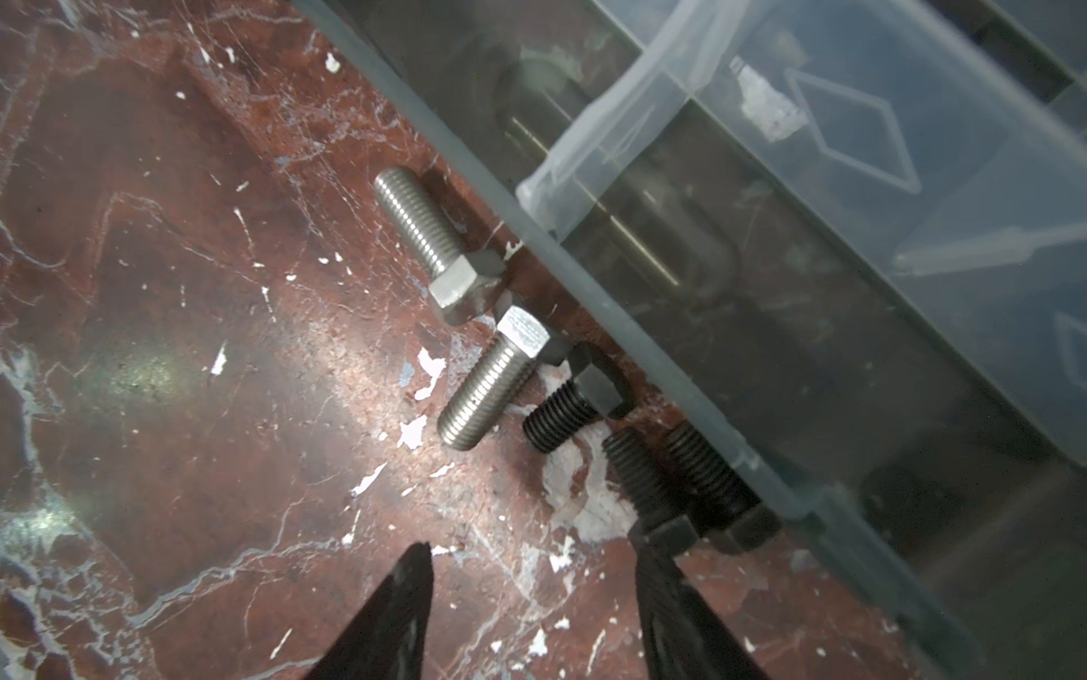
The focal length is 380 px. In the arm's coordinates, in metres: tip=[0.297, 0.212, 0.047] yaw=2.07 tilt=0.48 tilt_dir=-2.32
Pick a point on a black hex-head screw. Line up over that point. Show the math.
Black hex-head screw: at (598, 392)
Going straight down, the gripper lands at: (543, 497)
Offset right in the image ≈ 0.018 m
Offset up in the image ≈ 0.037 m
Image right, in the arm's axes = (cos(yaw), sin(yaw)) = (cos(2.07), sin(2.07)) = (-0.479, 0.878)
Image up, in the arm's axes = (-sin(yaw), cos(yaw)) = (-0.878, -0.479)
Move = offset right × image right + offset up × image up = 0.018 × (-0.479, 0.878) + 0.037 × (-0.878, -0.479) = (-0.041, -0.002) m
Goal = tip + move = (0.297, 0.212) + (-0.041, -0.002) = (0.256, 0.210) m
Length of the move = √((-0.041)² + (-0.002)²) = 0.041 m
Already lined up (within 0.02 m)? 0.041 ≥ 0.02, so no
